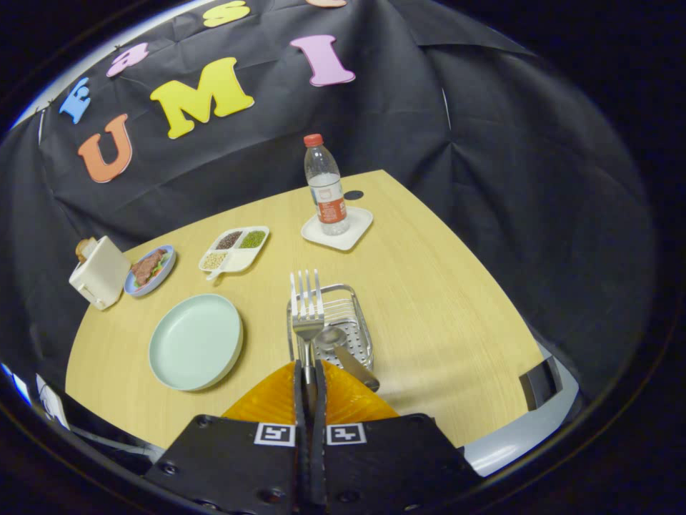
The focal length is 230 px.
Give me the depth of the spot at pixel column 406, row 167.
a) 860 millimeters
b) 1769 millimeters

a) 860 millimeters

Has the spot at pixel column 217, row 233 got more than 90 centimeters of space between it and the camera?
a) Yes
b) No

b) No

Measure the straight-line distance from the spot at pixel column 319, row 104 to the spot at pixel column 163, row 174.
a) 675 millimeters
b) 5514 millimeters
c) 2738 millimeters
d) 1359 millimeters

a) 675 millimeters

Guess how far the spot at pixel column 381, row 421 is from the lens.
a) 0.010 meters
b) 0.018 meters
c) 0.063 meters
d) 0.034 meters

c) 0.063 meters

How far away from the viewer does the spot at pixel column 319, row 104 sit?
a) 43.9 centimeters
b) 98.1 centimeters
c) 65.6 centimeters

c) 65.6 centimeters

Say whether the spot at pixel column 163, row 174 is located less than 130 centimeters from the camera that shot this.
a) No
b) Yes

b) Yes

